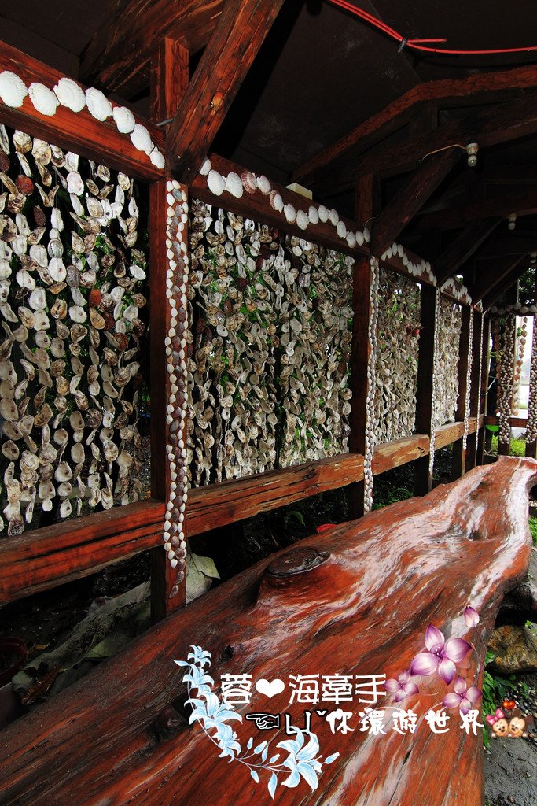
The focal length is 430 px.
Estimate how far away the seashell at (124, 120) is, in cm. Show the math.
Endpoints: (124, 107), (124, 134)
True span ≈ 11.0 cm
Span in pixels = 134 - 107 = 27 px
Distance = focal length * true span / span in pixels = 430 * 11.0 / 27 = 175.2 cm
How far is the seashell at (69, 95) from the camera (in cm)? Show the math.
Endpoints: (54, 86), (85, 105)
True span ≈ 13.3 cm
Span in pixels = sqrt((85 - 54)^2 + (105 - 86)^2) = 36 px
Distance = focal length * true span / span in pixels = 430 * 13.3 / 36 = 158.9 cm
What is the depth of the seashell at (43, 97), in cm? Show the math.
Endpoints: (28, 89), (56, 109)
True span ≈ 12.3 cm
Span in pixels = sqrt((56 - 28)^2 + (109 - 89)^2) = 34 px
Distance = focal length * true span / span in pixels = 430 * 12.3 / 34 = 155.6 cm
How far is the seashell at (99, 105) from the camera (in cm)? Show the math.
Endpoints: (86, 89), (110, 117)
True span ≈ 14.1 cm
Span in pixels = sqrt((110 - 86)^2 + (117 - 89)^2) = 37 px
Distance = focal length * true span / span in pixels = 430 * 14.1 / 37 = 163.9 cm
